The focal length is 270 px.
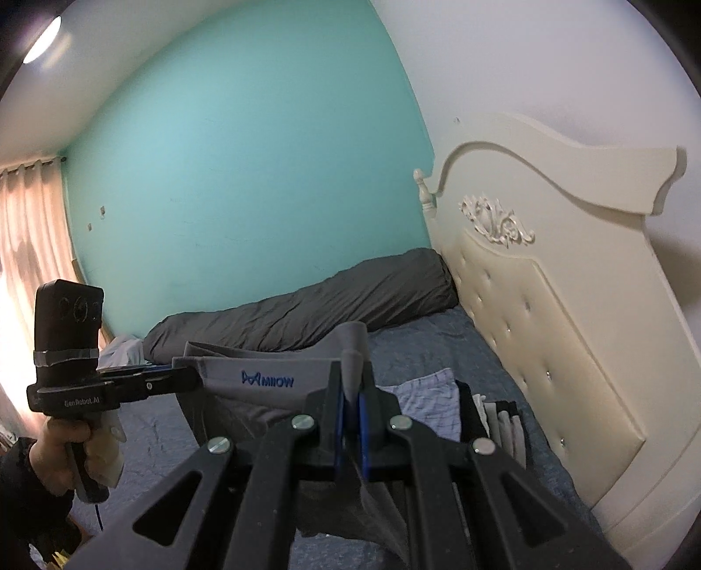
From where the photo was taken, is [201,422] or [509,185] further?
[509,185]

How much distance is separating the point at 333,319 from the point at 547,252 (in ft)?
2.78

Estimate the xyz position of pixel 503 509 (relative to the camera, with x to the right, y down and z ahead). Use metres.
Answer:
(0.037, 0.050, 0.043)

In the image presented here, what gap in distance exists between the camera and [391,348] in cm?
94.0

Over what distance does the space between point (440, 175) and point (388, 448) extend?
0.86m

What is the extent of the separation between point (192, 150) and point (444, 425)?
1688mm

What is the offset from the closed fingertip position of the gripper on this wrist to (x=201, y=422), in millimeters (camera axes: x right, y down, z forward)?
(-110, 52, 32)

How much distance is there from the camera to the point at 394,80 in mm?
1008

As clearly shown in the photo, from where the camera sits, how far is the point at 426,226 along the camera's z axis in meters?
1.28

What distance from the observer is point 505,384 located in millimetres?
574

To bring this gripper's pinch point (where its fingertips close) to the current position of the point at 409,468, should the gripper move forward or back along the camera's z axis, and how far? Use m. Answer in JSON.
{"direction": "back", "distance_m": 0.064}

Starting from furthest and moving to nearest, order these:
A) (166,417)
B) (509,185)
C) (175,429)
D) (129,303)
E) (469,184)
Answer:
(129,303) > (166,417) > (175,429) > (469,184) > (509,185)

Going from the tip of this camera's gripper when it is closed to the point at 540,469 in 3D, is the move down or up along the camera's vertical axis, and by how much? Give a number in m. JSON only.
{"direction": "down", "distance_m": 0.269}

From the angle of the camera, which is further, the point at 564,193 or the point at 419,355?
the point at 419,355

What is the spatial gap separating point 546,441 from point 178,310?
1926mm

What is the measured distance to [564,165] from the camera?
0.24 meters

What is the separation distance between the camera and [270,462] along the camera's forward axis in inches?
2.41

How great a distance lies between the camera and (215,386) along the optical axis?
0.503ft

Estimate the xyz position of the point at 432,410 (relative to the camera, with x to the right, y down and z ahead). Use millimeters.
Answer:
(106, 141, 318)

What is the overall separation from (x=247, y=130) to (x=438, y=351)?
1380mm

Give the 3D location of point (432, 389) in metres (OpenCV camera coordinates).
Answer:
(0.114, 0.122, 0.350)

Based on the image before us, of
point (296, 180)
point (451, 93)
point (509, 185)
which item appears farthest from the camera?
point (296, 180)

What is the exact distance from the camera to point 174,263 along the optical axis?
1.43 m

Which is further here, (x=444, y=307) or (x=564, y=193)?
(x=444, y=307)

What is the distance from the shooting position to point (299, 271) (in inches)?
54.97

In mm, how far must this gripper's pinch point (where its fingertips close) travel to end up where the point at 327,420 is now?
46

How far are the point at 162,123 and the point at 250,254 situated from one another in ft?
3.59
